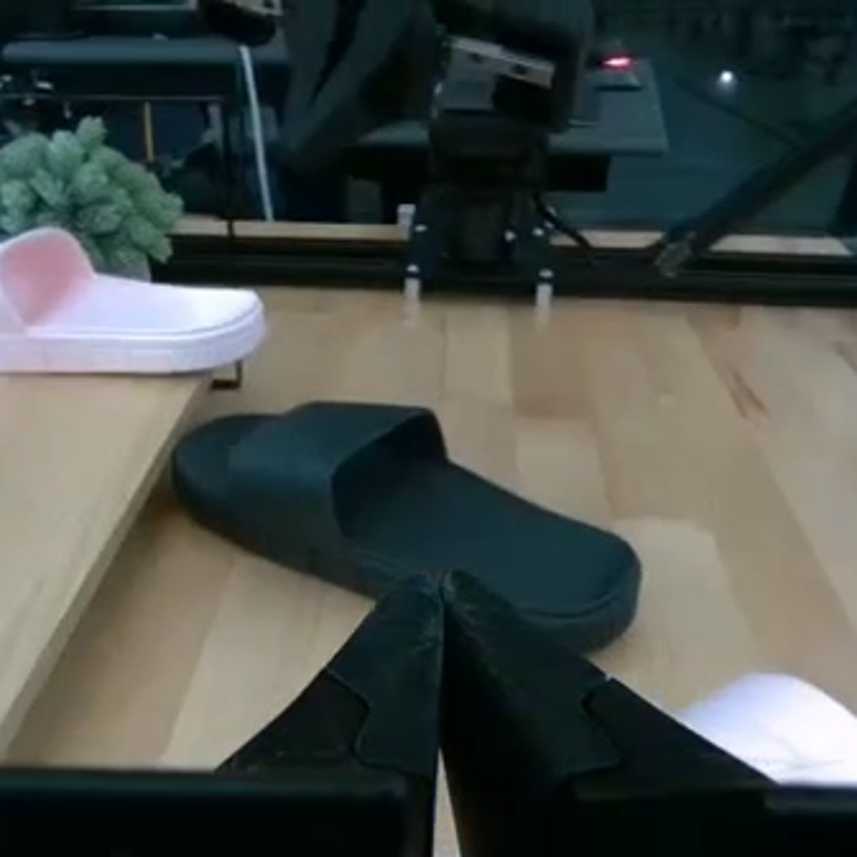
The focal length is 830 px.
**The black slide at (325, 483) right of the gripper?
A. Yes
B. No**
B

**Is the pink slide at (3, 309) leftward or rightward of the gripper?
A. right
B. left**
B

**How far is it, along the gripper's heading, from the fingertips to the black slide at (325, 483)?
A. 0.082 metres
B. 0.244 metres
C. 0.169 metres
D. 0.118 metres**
B

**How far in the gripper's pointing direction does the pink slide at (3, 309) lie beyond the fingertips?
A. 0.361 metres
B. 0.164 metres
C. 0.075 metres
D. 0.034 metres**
A

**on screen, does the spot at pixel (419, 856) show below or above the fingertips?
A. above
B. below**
B

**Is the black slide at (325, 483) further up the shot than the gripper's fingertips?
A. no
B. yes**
B

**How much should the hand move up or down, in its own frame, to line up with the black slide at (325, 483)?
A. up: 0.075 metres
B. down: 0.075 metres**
B

